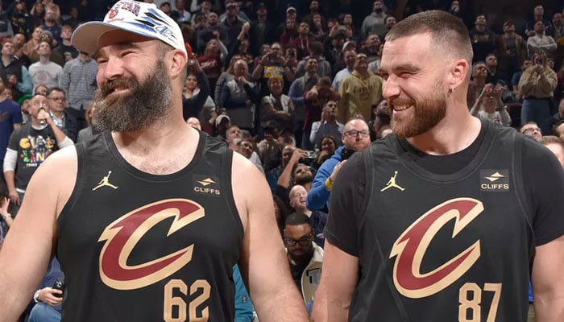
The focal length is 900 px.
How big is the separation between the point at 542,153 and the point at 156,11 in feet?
4.62

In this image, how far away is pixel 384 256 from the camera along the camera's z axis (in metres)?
2.96

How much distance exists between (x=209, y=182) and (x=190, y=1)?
13.3m

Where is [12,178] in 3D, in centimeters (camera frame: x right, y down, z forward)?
(-294, 19, 981)

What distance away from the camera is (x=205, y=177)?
9.93 ft

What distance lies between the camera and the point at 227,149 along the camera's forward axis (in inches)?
125

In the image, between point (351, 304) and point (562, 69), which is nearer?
point (351, 304)

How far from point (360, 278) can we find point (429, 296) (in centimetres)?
29

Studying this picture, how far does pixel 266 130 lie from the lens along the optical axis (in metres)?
11.7

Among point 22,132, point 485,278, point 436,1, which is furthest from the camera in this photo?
point 436,1

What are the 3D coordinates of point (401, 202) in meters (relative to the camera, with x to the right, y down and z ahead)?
(0.40, 0.14, 2.99)

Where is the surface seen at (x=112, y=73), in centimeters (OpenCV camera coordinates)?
(-57, -29, 302)

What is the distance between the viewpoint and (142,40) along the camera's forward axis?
10.1ft

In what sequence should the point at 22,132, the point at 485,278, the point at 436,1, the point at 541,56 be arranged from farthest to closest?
the point at 436,1, the point at 541,56, the point at 22,132, the point at 485,278

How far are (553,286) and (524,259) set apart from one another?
139 millimetres

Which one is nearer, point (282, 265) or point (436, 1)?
point (282, 265)

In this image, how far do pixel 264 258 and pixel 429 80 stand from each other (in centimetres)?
82

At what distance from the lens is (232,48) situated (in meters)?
14.4

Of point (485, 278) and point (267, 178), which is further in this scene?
point (267, 178)

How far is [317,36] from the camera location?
15.3 meters

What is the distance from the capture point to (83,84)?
11969mm

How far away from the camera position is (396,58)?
3021 millimetres

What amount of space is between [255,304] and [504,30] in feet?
42.7
